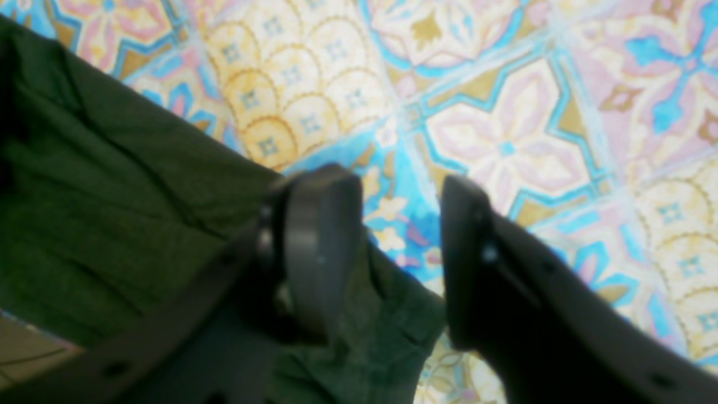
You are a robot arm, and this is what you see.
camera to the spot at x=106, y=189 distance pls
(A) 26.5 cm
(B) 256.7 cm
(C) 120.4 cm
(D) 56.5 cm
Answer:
A
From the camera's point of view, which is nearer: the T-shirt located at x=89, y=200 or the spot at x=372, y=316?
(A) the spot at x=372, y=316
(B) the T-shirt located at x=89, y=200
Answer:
A
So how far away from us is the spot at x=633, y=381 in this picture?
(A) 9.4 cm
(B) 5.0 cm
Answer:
B
